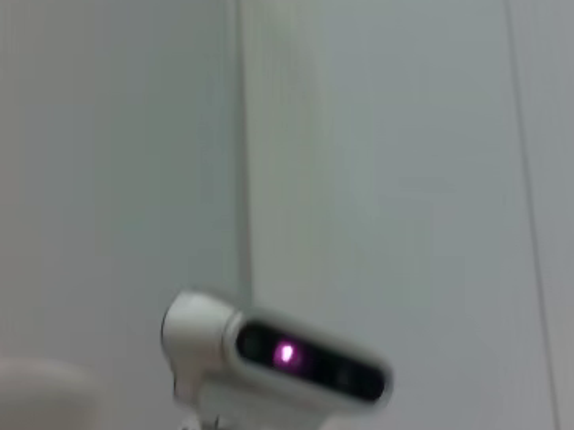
- Estimate the true distance between the spot at [187, 76] and the spot at [67, 160].
[A] 0.36 m [B] 0.21 m [C] 0.12 m [D] 0.07 m
- B
- Estimate the true distance between the spot at [299, 220] and the spot at [277, 162].
[A] 0.10 m [B] 0.05 m [C] 0.03 m [D] 0.01 m
- A
- Estimate the true distance between the spot at [217, 320] and the spot at [241, 37].
[A] 0.99 m [B] 0.64 m
- A
- Guess how far the spot at [67, 160] is from the lens.
[A] 2.50 m [B] 4.72 m [C] 1.32 m [D] 8.92 m
- C
- How far off is the spot at [299, 220] from whoever took this picture?
[A] 1.12 m [B] 1.83 m
- A
- the spot at [168, 162] further than 3 m from cam
[A] Yes [B] No
- B
- I want to know how far the spot at [277, 162] is from the camera.
[A] 1.19 m [B] 1.79 m [C] 0.79 m
- A
- Compute the depth of the spot at [217, 320] in camera coordinates.
[A] 0.37 m [B] 0.16 m [C] 0.25 m
- A
